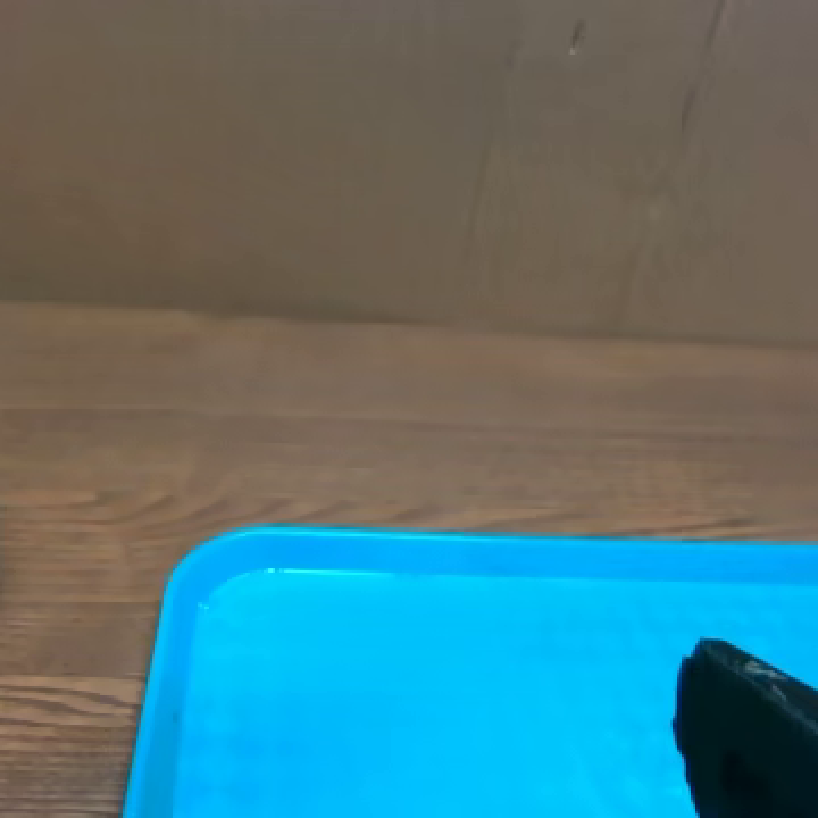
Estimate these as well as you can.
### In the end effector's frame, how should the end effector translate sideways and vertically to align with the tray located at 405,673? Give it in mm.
Go 35 mm right and 157 mm down.

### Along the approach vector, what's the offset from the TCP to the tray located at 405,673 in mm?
Around 154 mm forward.

